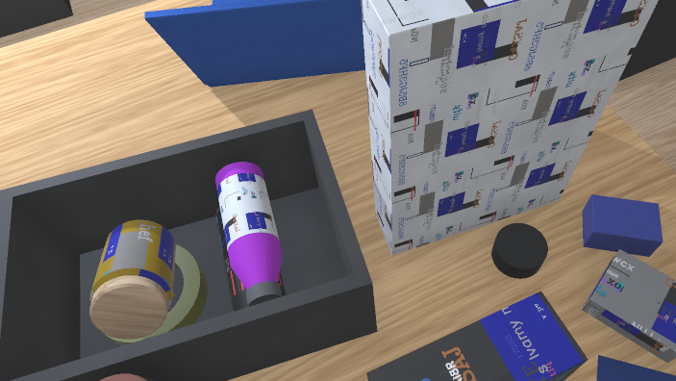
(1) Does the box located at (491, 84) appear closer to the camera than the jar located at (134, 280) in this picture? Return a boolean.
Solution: True
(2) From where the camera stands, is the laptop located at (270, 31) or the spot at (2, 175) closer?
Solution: laptop located at (270, 31)
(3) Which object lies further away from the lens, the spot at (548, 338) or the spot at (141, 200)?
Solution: spot at (141, 200)
